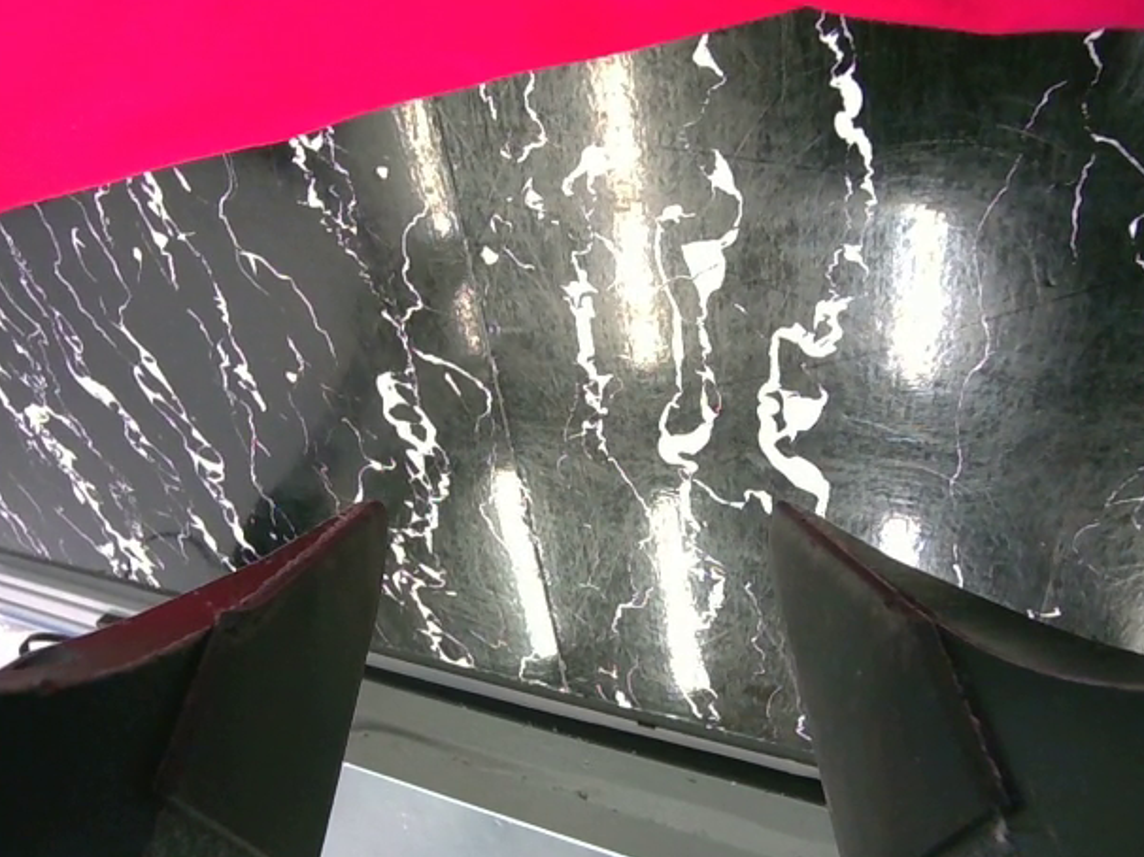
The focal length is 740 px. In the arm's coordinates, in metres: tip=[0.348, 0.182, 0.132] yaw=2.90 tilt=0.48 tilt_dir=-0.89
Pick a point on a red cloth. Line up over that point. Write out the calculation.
Red cloth: at (116, 68)
Going straight down, the gripper lands at: (721, 289)
Offset right in the image ≈ -0.236 m
Offset up in the image ≈ 0.057 m
Image right, in the arm's axes = (cos(yaw), sin(yaw)) = (cos(2.90), sin(2.90)) = (-0.971, 0.239)
Image up, in the arm's axes = (-sin(yaw), cos(yaw)) = (-0.239, -0.971)
Move = offset right · image right + offset up · image up = -0.236 · (-0.971, 0.239) + 0.057 · (-0.239, -0.971) = (0.216, -0.112) m
New position = tip + move = (0.348, 0.182) + (0.216, -0.112) = (0.564, 0.070) m
Length of the move = √(0.216² + (-0.112)²) = 0.243 m
Lined up before the move (within 0.02 m)? 0.243 ≥ 0.02, so no
